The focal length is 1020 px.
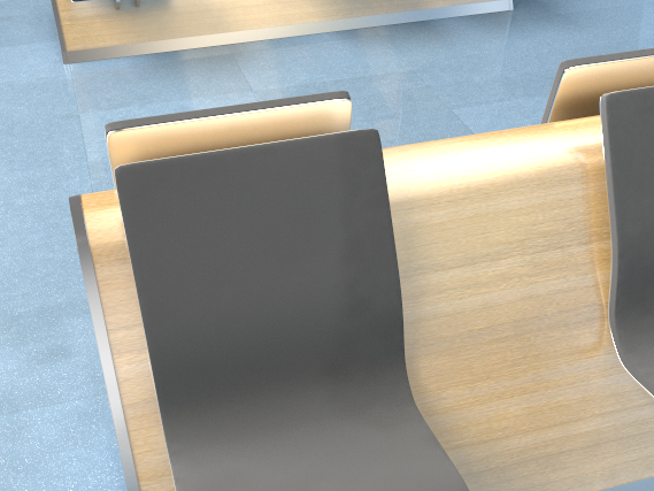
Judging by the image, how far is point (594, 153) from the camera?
6.94ft

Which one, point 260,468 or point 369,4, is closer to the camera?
point 260,468

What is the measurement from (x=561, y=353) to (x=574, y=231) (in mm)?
265

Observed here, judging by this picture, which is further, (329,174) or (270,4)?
(270,4)

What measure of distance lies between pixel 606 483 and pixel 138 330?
1.09 meters

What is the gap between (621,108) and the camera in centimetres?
204

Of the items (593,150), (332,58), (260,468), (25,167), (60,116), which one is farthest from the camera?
(332,58)

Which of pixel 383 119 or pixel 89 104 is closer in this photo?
pixel 383 119

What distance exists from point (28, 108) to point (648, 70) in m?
2.98

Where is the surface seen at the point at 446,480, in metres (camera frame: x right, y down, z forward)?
(0.21, 0.42, 1.79)

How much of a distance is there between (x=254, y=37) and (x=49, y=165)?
4.92 feet

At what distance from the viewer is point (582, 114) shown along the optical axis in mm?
2315

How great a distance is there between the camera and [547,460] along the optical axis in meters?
2.19

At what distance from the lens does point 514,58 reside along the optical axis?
477 cm

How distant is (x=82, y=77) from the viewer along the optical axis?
4.77m

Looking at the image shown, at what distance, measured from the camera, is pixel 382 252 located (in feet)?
6.43

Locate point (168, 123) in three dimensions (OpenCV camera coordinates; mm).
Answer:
(-304, -233, 2017)

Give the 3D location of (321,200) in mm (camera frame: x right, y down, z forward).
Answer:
(-10, -83, 1924)

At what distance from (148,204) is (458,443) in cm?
82

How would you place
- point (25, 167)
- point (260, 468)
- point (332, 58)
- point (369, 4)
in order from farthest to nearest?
point (369, 4) → point (332, 58) → point (25, 167) → point (260, 468)

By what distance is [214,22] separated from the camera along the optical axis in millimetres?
5055

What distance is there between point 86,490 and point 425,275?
989mm

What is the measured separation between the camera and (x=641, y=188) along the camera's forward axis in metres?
2.07
